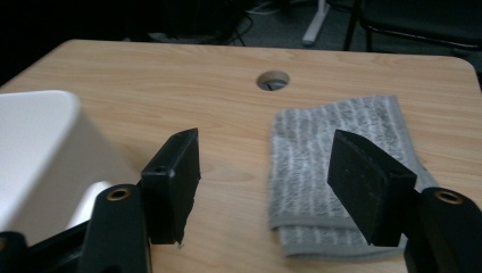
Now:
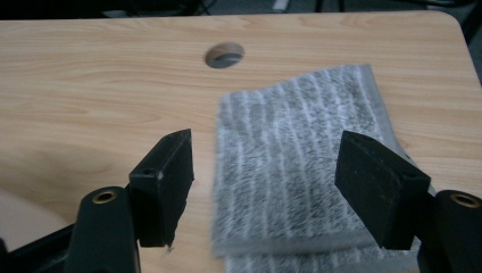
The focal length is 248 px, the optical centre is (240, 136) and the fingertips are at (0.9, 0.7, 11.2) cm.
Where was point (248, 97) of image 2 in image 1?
[299, 113]
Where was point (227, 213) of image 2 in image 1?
[282, 197]
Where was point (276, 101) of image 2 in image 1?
[320, 119]
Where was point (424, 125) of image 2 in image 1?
[440, 147]
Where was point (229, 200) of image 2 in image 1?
[283, 188]
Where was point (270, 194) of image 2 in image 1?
[315, 185]
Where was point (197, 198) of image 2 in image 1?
[251, 188]
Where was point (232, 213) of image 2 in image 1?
[285, 197]
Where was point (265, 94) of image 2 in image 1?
[312, 113]
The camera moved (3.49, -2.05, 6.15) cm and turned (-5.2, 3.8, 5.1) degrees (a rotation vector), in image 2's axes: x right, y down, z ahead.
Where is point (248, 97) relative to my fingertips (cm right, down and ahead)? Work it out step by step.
Match in image 1: (299, 113)
Lens distortion: small
With the camera's turn undone = (299, 113) rotated by (5.2, -3.8, -5.1) degrees = (279, 86)
Disparity in x = 279 - 248 = 31 px
Pixels from centre = 279 - 240 = 39 px
Depth = (focal length · move right - pixels from centre · move ahead) / disparity = (248 · 3.49 - 39 · 6.15) / 31 = (865.52 - 239.85) / 31 = 625.67 / 31 = 20.2 cm
Right of the camera = (x - centre x) · depth / focal length = (248 - 240) · 20.2 / 248 = 0.7 cm
Down from the camera = (y - centre y) · depth / focal length = (97 - 136) · 20.2 / 248 = -3.2 cm
Offset = (right, down, depth) - fingertips = (0.7, -3.2, 20.2) - (0.9, 0.7, 11.2) = (-0.2, -3.9, 9.0) cm
Between the fingers? no
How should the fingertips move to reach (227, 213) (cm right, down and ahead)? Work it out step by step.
Match in image 1: (282, 197)
Lens distortion: small
With the camera's turn undone = (282, 197) rotated by (5.2, -3.8, -5.1) degrees = (269, 170)
Disparity in y = 170 - 213 = -43 px
Pixels from centre = 170 - 136 = 34 px
Depth = (focal length · move down - pixels from centre · move ahead) / disparity = (248 · (-2.05) - 34 · 6.15) / (-43) = (-508.4 - 209.1) / (-43) = -717.5 / (-43) = 16.7 cm
Right of the camera = (x - centre x) · depth / focal length = (227 - 240) · 16.7 / 248 = -0.9 cm
Down from the camera = (y - centre y) · depth / focal length = (213 - 136) · 16.7 / 248 = 5.2 cm
Offset = (right, down, depth) - fingertips = (-0.9, 5.2, 16.7) - (0.9, 0.7, 11.2) = (-1.8, 4.5, 5.5) cm
Between the fingers? no
